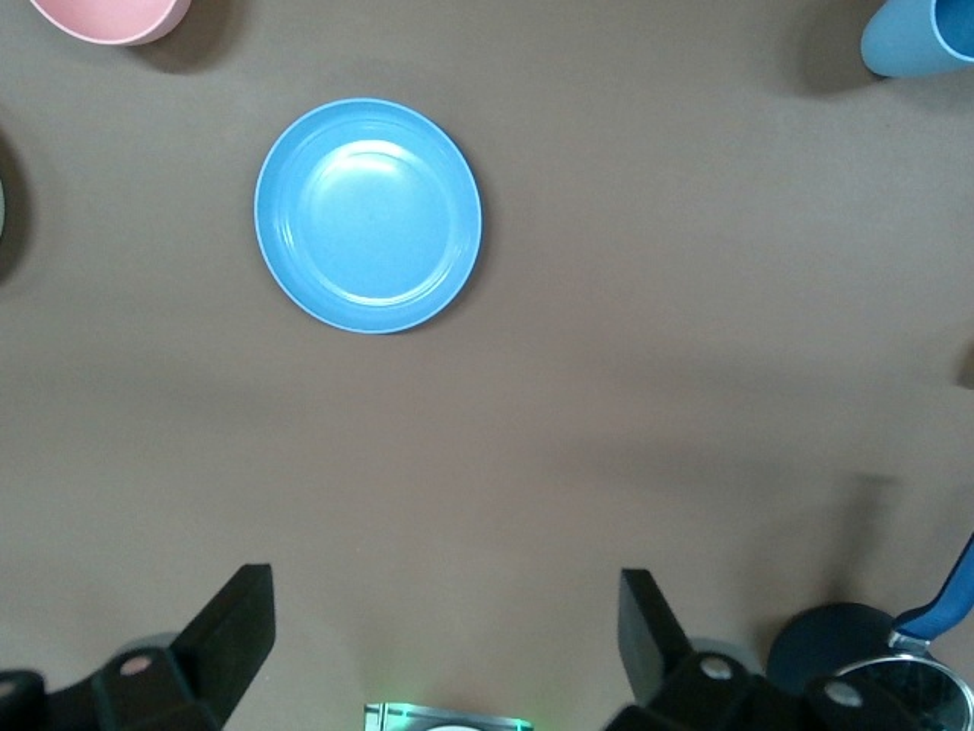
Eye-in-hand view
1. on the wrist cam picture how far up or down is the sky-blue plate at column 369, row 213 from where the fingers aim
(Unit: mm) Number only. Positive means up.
+154
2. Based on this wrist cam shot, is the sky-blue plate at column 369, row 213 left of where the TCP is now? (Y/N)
Y
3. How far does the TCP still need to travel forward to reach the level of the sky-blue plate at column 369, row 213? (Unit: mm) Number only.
381
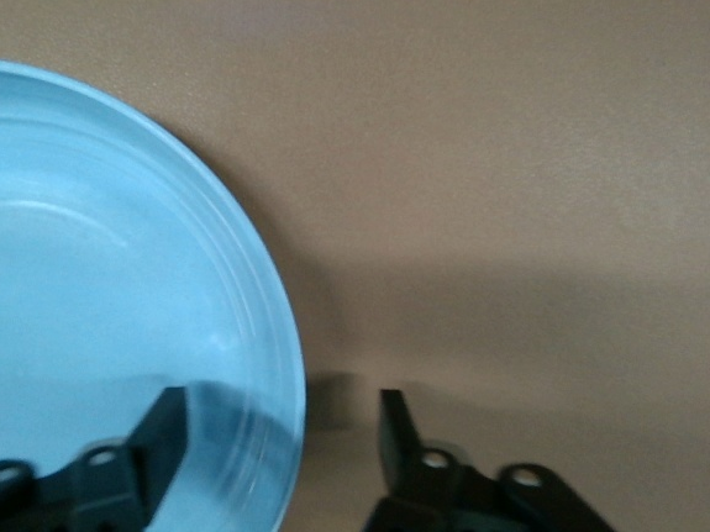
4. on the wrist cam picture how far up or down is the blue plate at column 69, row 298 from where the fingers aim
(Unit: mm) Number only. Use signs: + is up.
+41
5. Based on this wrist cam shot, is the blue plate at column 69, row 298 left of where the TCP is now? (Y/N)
Y
